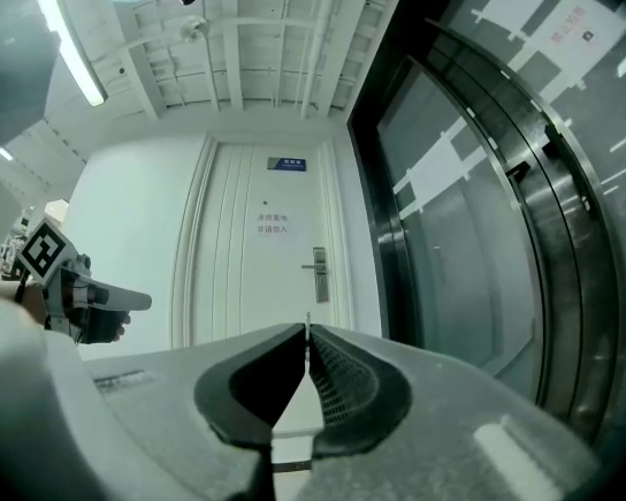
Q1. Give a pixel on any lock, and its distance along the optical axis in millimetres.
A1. 319,274, 1021 millimetres

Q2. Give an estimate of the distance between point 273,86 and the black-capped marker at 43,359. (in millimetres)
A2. Not in frame.

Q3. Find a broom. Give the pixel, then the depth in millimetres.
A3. Not in the image.

